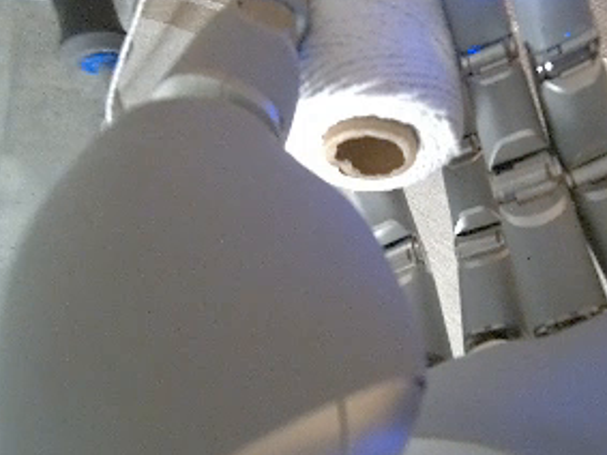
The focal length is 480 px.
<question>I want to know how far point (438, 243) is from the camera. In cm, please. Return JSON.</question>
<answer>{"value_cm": 59.3}</answer>
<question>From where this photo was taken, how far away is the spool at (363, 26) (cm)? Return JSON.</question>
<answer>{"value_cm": 10.2}</answer>
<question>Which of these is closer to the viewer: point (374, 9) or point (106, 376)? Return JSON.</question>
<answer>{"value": "point (106, 376)"}</answer>
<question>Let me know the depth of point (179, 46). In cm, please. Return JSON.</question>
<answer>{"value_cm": 94.3}</answer>
